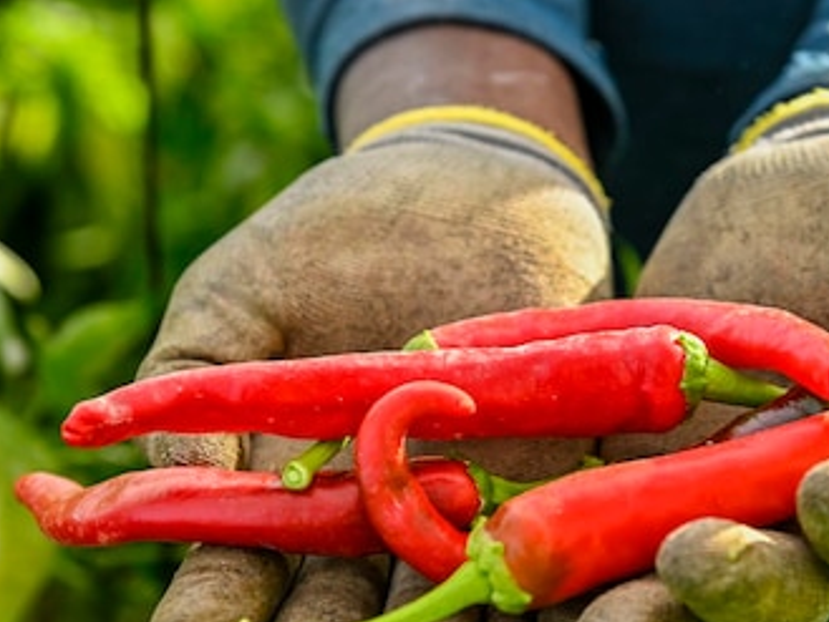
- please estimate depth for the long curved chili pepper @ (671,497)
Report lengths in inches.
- 25.8 in
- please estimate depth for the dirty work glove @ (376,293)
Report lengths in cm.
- 74.6 cm
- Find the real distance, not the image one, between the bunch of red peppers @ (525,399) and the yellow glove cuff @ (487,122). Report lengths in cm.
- 14.8 cm
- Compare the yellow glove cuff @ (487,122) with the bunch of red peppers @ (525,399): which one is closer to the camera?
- the bunch of red peppers
